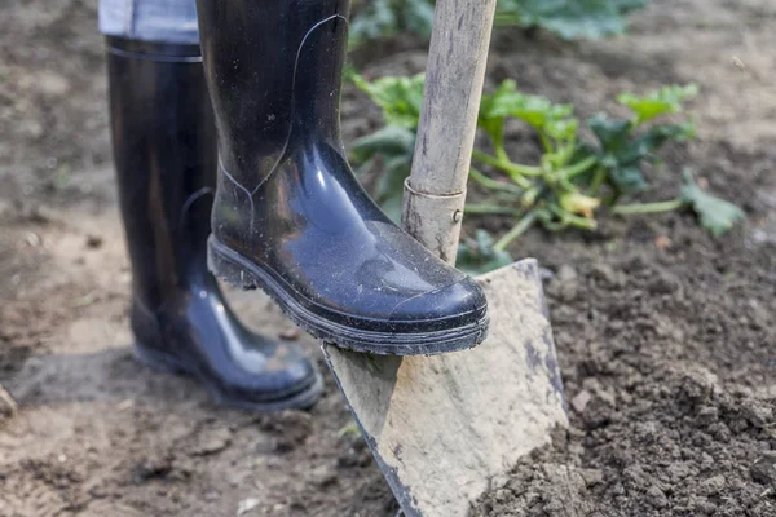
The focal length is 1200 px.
**the plant stem seen at [648, 207] further than 0.87 m from cam
Return a boolean.**
True

**the green leaf seen at [631, 149] further than 3 m from cam
Return a boolean.**
False

**the green plant seen at [556, 169] further than 0.76 m from cam
Return a boolean.**
True

**the black rubber boot seen at [183, 232] further than 0.7 m from cam
Return a boolean.**
True

**the boot sole seen at [334, 330] further than 0.5 m from cam
Return a boolean.**
True

**the point at [107, 409] further than 1.8 m from cam
Return a boolean.**
False

**How far does the camera sit from the point at [269, 253] in metres?**
1.08 m

**dist the green plant seen at [556, 169] to the green leaf seen at [631, 149] in metres?**
0.10 m

